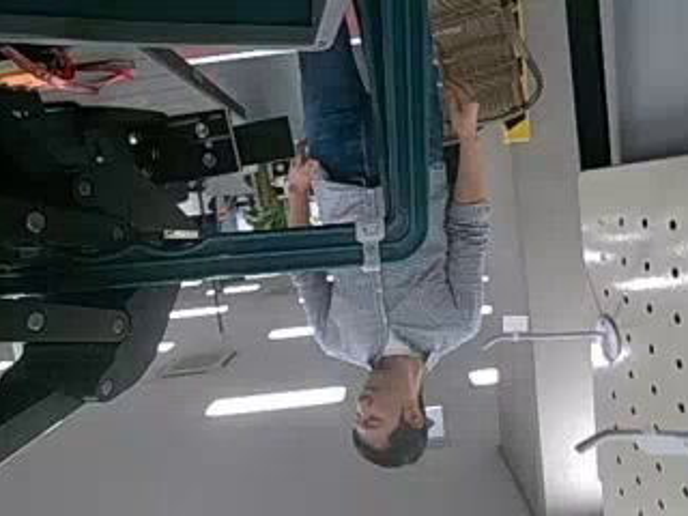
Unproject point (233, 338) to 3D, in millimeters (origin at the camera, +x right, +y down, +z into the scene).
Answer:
(-1397, 1032, 6080)

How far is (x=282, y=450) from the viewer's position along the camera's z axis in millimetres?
3645

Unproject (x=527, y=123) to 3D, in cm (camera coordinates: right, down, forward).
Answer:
(81.3, -59.7, 200.3)

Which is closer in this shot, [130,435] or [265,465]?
[265,465]

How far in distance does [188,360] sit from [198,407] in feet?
4.002

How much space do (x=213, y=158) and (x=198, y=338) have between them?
20.901 feet

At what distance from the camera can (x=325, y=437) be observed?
370.0cm

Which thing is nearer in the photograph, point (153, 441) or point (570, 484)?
point (570, 484)

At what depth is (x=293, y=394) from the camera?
14.592 feet

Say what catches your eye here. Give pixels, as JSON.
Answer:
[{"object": "person", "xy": [390, 280]}]

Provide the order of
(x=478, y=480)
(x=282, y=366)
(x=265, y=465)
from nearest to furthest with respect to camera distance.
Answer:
(x=478, y=480)
(x=265, y=465)
(x=282, y=366)

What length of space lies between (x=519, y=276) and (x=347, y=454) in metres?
2.042

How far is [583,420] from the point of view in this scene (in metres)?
2.090

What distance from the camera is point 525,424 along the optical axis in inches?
91.66

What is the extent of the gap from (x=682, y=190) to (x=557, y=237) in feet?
6.361

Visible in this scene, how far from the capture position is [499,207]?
230.7 cm

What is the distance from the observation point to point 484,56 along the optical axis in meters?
1.710

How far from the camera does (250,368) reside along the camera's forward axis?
5.230 metres
